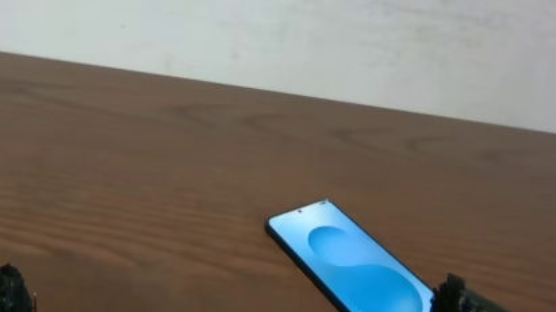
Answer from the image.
> how much further is the surface at x=141, y=81 than the surface at x=85, y=234 from the cam
I need it in centimeters. Roughly is fine.
24 cm.
> What distance separates the surface at x=318, y=37 from the surface at x=421, y=107, in centimeters? Roughly is fine.
19 cm.
> Quick one: depth of the surface at x=318, y=37, in centimeters? Roughly is fine.
60 cm.
> What's the additional depth of the surface at x=421, y=107 compared with the surface at x=292, y=142, in centimeters? Roughly is fine.
17 cm.
